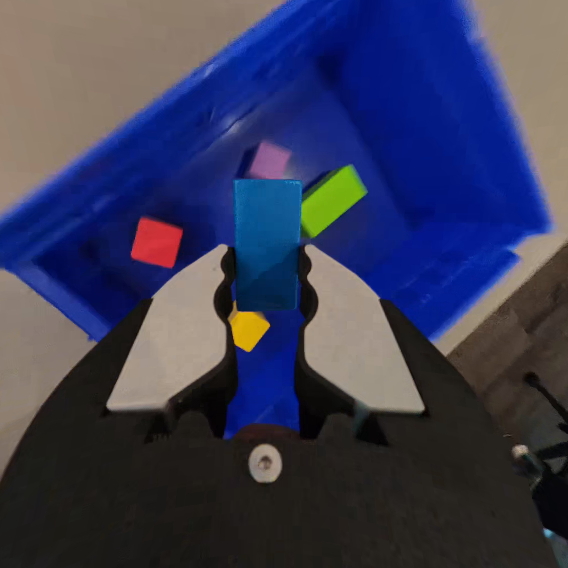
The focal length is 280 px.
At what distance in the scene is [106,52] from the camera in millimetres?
184

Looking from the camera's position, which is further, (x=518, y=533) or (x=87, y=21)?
(x=87, y=21)

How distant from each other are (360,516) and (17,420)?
11.75 inches

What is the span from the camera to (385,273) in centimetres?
26.9

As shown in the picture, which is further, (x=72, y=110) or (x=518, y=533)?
(x=72, y=110)

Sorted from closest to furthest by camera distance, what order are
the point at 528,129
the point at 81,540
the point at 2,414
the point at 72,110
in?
1. the point at 81,540
2. the point at 72,110
3. the point at 2,414
4. the point at 528,129

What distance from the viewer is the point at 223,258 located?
112mm

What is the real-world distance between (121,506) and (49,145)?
9.53 inches

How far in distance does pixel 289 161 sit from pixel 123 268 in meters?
0.166

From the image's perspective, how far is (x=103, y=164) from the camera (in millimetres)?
124

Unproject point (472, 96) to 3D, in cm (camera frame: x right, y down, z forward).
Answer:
(12.0, -12.1, 17.9)

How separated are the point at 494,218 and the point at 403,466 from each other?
0.811ft

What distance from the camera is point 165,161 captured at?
175 millimetres

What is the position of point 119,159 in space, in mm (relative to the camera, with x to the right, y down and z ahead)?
(-81, -62, 130)

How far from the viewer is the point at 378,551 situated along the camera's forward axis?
0.141 feet

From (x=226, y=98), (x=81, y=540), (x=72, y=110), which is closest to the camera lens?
(x=81, y=540)

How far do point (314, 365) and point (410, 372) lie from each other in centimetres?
2.4

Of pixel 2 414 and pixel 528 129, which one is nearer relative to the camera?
pixel 2 414

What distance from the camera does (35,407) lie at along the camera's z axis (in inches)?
8.79

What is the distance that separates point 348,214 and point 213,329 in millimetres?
219

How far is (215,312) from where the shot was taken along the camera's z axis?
8.7cm

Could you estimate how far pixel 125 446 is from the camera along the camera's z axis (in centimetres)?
5.5

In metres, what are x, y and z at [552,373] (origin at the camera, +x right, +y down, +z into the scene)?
(1.394, 0.458, 1.567)
